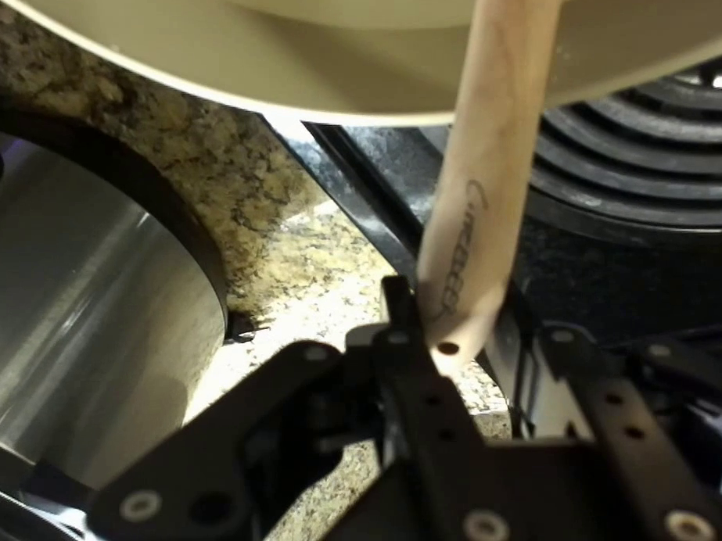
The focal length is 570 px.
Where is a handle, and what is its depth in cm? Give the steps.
Location: (474, 225)
Edge pixels: (444, 163), (528, 181)
Size in the image = √((528 − 444)² + (181 − 163)²) = 86 px
True size ≈ 1.9 cm
Distance from the camera = focal length × true size ÷ size in the image = 570 × 1.9 ÷ 86 = 12.6 cm
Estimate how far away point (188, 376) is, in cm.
34.2
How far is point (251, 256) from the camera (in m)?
0.390
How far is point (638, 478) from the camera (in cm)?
7.7
